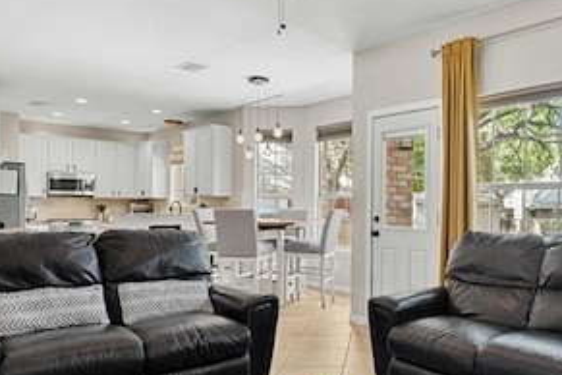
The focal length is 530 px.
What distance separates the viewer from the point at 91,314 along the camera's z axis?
3077 mm

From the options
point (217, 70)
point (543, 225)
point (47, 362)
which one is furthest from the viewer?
point (217, 70)

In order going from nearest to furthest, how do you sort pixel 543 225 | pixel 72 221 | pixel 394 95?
pixel 543 225 < pixel 394 95 < pixel 72 221

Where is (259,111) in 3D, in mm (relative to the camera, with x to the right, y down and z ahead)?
(-233, -1094, 8044)

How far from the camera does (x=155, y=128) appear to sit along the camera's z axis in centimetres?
1042

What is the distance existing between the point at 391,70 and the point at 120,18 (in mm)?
2248

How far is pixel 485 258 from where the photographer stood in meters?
3.04

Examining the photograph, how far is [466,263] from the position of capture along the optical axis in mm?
3130

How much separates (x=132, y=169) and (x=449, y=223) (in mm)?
7688

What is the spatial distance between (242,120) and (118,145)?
325 centimetres

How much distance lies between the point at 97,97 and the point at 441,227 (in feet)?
17.8

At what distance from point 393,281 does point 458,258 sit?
1.60 m

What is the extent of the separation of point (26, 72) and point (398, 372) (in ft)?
18.0

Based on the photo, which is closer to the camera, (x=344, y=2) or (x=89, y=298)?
(x=89, y=298)

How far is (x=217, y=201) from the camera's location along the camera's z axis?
9082mm

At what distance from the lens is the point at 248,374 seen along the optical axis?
3.04m

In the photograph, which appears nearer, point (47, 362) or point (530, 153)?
point (47, 362)

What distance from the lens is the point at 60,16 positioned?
4629 millimetres

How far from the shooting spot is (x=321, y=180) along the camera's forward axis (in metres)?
7.60

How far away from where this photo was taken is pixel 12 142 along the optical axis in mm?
9132

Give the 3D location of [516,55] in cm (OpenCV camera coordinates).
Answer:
(174, -97, 372)

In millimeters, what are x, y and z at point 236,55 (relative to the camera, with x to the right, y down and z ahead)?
(-378, -1288, 5496)

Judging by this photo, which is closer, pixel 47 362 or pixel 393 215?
pixel 47 362
